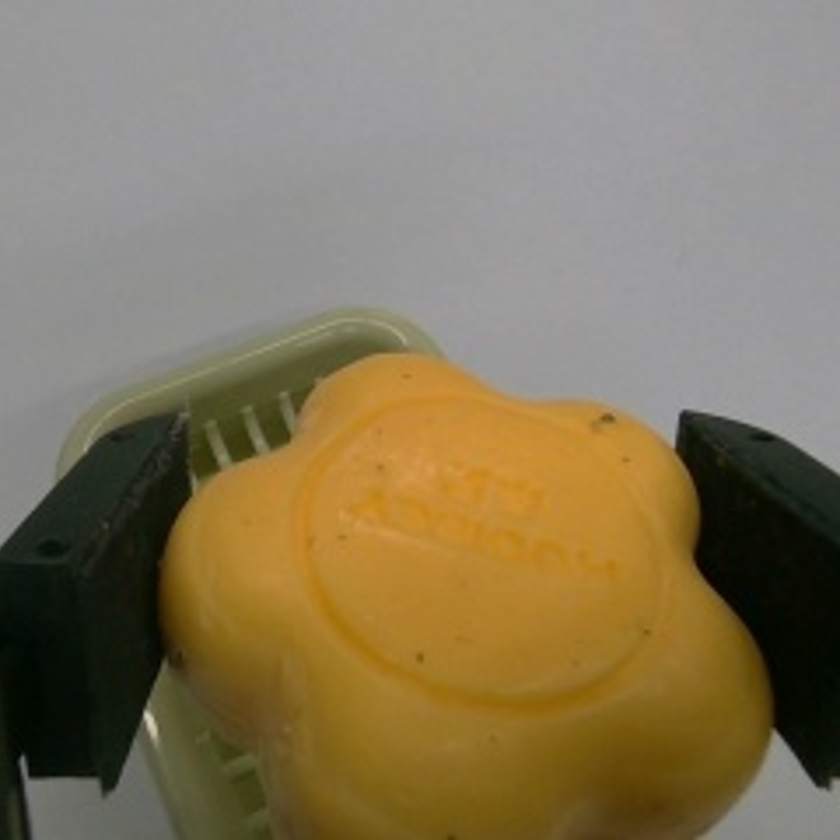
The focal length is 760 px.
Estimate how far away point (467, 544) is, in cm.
7.2
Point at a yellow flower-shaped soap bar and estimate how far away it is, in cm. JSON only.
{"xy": [456, 638], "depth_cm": 6.7}
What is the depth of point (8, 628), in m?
0.07
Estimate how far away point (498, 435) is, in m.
0.08
